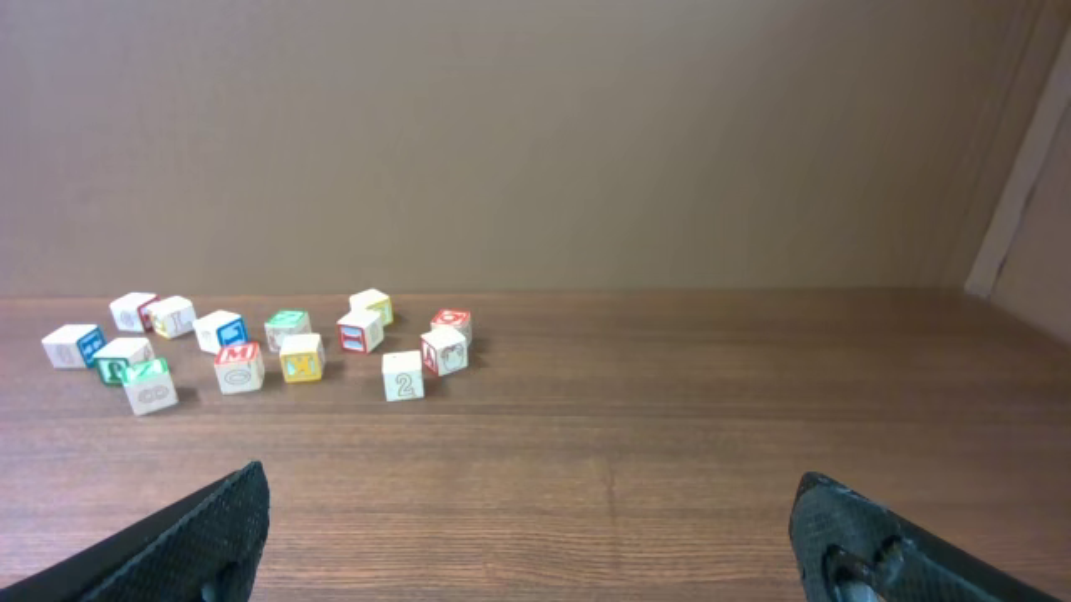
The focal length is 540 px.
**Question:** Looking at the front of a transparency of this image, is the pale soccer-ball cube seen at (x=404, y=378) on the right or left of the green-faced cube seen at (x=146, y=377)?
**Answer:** Right.

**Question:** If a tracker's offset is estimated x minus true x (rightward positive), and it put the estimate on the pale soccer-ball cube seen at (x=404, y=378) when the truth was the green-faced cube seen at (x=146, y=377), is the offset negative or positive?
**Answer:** Positive.

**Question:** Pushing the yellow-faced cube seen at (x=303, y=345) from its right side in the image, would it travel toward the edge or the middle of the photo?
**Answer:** The edge.

